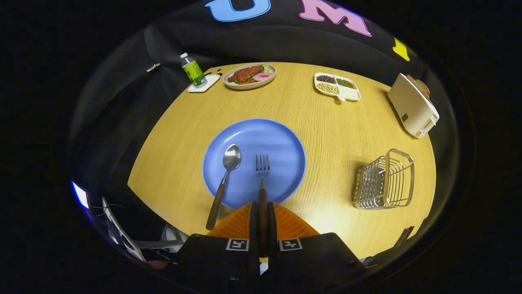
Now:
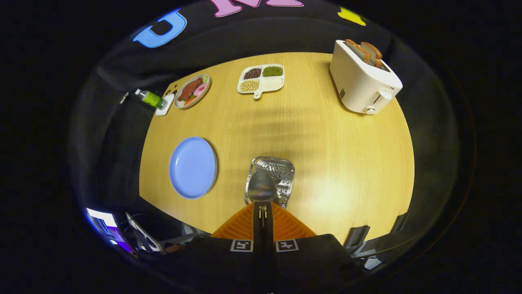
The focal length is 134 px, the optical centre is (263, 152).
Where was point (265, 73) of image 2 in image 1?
[339, 83]
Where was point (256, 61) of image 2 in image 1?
[323, 70]
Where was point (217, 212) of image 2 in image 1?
hidden
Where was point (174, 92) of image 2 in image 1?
[219, 74]
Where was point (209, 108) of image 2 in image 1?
[278, 96]
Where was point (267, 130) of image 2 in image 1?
[355, 133]
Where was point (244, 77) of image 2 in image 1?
[319, 79]
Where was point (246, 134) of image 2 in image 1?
[334, 133]
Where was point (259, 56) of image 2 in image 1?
[324, 67]
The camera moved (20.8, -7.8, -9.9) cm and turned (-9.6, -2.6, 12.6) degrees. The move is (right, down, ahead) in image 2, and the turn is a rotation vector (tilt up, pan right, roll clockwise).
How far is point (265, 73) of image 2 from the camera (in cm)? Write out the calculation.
Same point in image 1: (339, 83)
Lens distortion: too large to triangulate
Estimated depth: about 39.3 cm
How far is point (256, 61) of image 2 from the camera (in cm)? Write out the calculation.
Same point in image 1: (323, 70)
Lens distortion: too large to triangulate
Estimated depth: about 45.6 cm
